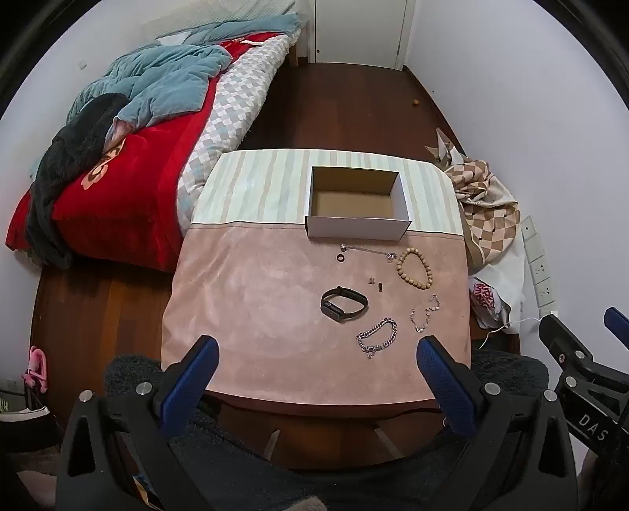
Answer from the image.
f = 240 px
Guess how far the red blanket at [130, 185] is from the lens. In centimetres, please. 44.5
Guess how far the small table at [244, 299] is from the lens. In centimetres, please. 39.8
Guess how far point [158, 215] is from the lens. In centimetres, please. 47.7
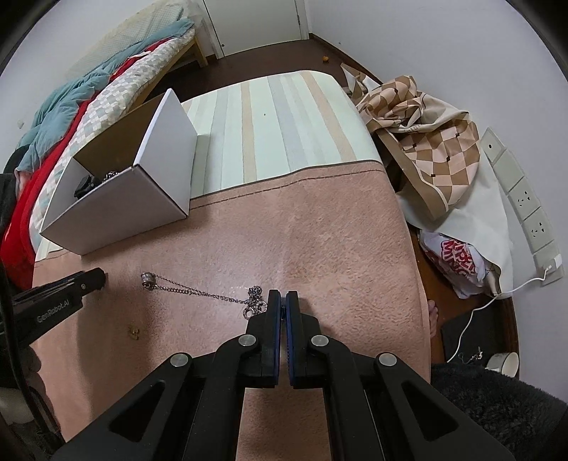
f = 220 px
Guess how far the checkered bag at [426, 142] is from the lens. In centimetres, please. 45.9
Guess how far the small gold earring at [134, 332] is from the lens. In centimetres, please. 13.7
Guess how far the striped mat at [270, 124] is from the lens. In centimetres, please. 20.2
